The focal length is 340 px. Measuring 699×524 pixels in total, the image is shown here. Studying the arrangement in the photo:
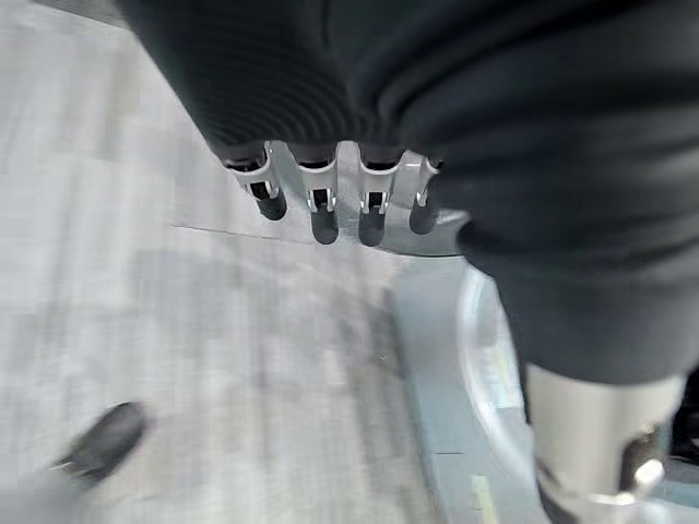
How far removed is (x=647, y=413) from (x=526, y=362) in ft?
0.081

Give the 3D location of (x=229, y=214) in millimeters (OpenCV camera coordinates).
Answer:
(-251, -133, 667)

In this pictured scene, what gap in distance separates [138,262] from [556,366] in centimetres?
62.7

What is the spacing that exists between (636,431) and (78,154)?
2.597 feet

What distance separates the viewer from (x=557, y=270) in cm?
5.9

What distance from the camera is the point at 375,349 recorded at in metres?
0.681

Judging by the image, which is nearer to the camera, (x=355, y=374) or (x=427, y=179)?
(x=427, y=179)

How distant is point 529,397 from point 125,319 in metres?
0.578

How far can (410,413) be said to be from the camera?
0.646 m

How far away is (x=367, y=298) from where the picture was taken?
2.386 feet

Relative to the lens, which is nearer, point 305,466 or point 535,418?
point 535,418

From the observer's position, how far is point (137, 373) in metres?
0.493

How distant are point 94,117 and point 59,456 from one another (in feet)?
1.896

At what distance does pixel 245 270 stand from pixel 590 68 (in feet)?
2.081

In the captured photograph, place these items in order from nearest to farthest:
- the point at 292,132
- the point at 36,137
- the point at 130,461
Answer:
the point at 292,132
the point at 130,461
the point at 36,137

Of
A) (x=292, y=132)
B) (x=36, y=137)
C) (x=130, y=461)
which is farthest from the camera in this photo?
(x=36, y=137)

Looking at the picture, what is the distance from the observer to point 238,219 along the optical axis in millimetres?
670

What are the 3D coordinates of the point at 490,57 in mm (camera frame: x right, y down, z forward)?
(18, -30, 46)

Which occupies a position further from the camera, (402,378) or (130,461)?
(402,378)

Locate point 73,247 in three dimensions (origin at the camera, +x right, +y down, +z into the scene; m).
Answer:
(-0.437, -0.054, 0.522)

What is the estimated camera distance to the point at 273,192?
0.481ft

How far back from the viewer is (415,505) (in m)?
0.581

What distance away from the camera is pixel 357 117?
70 millimetres
